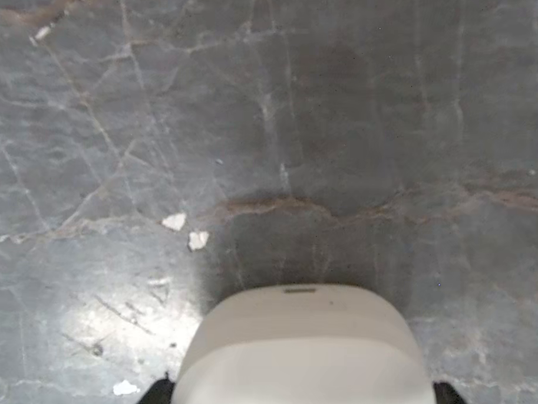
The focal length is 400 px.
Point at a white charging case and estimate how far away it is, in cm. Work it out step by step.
Pixel: (302, 400)
Opposite edges: (174, 391), (429, 381)
Size in pixels = √((429 - 174)² + (391 - 381)²) = 255 px
Real size ≈ 5.6 cm
Distance = focal length × real size / size in pixels = 400 × 5.6 / 255 = 8.8 cm
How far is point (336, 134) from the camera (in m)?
0.10
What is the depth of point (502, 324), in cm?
11.2
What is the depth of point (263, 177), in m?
0.10
